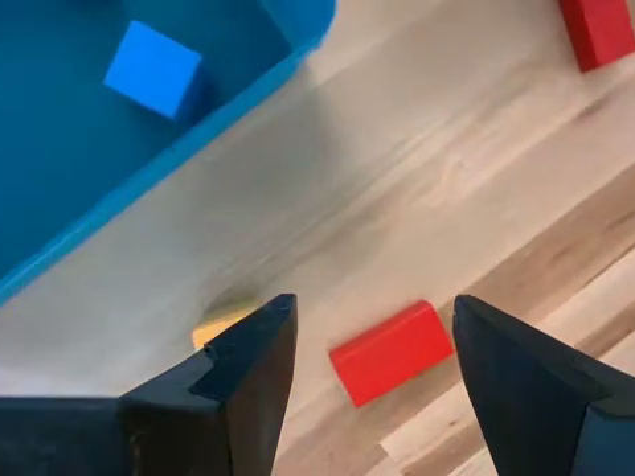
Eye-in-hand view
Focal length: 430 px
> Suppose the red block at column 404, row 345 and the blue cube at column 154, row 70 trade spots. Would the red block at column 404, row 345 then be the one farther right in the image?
No.
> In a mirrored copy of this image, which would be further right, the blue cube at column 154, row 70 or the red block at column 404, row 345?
The blue cube.
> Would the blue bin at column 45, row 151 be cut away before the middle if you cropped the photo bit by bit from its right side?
No.
